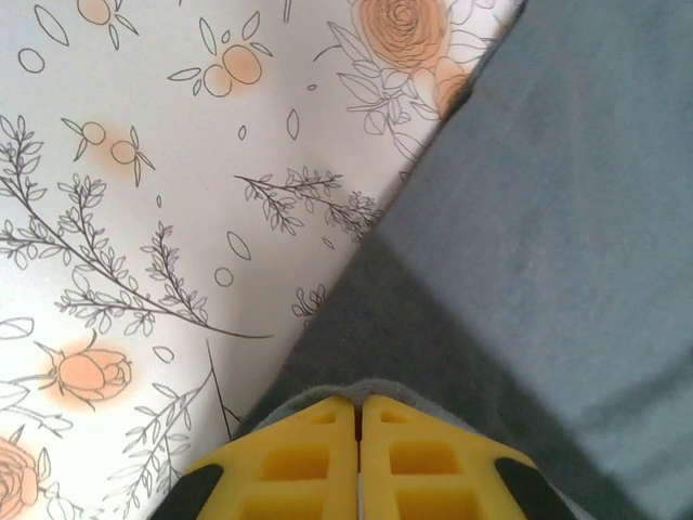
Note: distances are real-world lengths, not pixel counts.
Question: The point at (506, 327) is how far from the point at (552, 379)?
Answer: 42 millimetres

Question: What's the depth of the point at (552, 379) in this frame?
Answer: 202 millimetres

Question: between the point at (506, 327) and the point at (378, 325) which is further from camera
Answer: The point at (506, 327)

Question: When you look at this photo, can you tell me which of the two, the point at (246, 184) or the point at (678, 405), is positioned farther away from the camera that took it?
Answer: The point at (678, 405)

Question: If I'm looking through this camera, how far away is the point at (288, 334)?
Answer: 149 millimetres

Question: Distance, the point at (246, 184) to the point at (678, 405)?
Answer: 273 millimetres

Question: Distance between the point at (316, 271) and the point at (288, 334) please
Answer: 24 millimetres

